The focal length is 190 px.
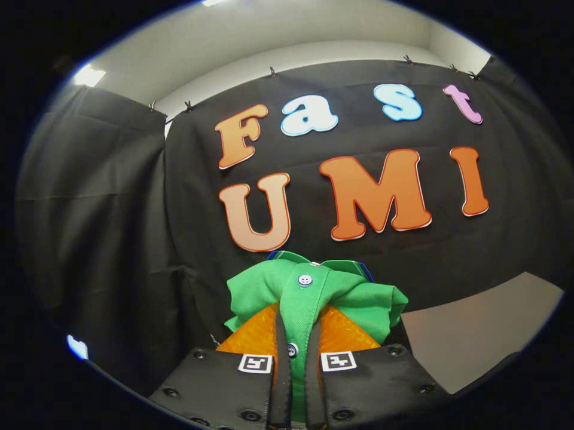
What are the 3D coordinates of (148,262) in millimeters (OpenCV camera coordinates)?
(-603, 230, 646)

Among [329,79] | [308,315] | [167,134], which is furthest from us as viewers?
[167,134]

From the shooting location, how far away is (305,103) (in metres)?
0.738

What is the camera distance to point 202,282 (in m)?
0.801

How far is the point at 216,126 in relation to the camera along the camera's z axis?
87.3cm

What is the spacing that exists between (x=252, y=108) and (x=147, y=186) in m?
0.688

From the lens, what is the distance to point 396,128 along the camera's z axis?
0.614m

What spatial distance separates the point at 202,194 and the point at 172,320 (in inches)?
27.63

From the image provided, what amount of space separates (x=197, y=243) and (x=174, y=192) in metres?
0.325

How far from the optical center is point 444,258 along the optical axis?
0.547m

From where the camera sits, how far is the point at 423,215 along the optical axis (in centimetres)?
58.1

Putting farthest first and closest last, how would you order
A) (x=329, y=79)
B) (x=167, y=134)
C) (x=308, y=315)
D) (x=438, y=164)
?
(x=167, y=134) > (x=329, y=79) > (x=438, y=164) > (x=308, y=315)

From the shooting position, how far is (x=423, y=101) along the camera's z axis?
0.565m

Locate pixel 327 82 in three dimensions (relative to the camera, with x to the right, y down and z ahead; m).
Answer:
(0.186, -0.759, 0.717)

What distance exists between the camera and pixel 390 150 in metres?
0.619

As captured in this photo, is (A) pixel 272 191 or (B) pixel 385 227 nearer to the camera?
(B) pixel 385 227

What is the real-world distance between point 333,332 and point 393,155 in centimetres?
72.9

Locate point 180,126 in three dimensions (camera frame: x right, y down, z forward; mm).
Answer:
(-679, -638, 944)

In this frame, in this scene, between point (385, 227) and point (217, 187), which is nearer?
point (385, 227)

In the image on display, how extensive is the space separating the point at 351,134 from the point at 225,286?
0.947 meters

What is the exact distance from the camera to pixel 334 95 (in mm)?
701

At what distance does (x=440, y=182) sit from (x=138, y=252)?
1.272 m

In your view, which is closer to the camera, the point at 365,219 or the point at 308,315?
the point at 308,315
